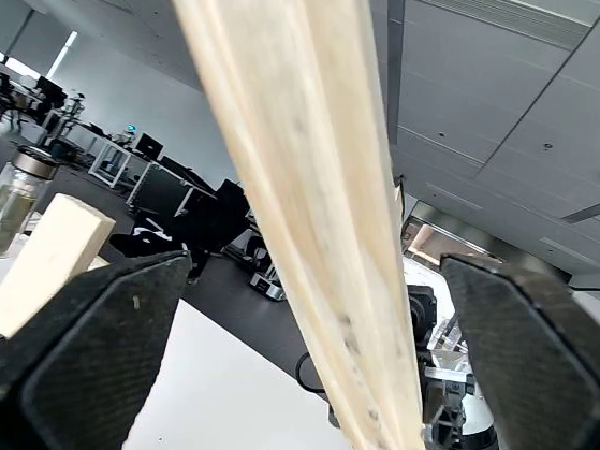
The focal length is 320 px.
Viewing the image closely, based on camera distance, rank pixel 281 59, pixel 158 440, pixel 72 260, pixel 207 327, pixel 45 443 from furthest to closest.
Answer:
pixel 207 327
pixel 158 440
pixel 72 260
pixel 281 59
pixel 45 443

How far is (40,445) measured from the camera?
0.148 ft

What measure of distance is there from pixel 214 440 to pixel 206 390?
9.9cm

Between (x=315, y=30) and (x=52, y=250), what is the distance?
0.23 metres

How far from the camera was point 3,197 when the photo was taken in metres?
0.56

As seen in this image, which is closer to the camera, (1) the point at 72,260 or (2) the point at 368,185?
(2) the point at 368,185

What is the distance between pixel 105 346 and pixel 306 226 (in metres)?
0.05

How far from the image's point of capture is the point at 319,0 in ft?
0.21

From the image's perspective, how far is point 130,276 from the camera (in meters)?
0.07

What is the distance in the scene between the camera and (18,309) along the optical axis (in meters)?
0.21

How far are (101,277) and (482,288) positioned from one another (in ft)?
0.28

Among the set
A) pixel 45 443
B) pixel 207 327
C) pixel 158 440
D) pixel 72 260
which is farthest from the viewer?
pixel 207 327

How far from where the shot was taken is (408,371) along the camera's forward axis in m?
0.11

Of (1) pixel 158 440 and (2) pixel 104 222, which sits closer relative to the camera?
(2) pixel 104 222

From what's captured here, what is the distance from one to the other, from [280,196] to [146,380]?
0.05m

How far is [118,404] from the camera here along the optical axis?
0.06m

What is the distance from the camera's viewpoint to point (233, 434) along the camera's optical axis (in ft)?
1.46

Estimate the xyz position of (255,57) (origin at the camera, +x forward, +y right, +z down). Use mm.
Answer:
(70, -9, -35)

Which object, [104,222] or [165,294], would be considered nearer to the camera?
[165,294]

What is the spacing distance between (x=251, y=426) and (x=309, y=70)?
536mm

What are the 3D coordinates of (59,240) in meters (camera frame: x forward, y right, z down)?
(0.217, -0.156, 0.010)

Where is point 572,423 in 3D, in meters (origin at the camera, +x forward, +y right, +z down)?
(0.047, 0.042, 0.031)

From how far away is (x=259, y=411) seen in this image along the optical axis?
0.53m
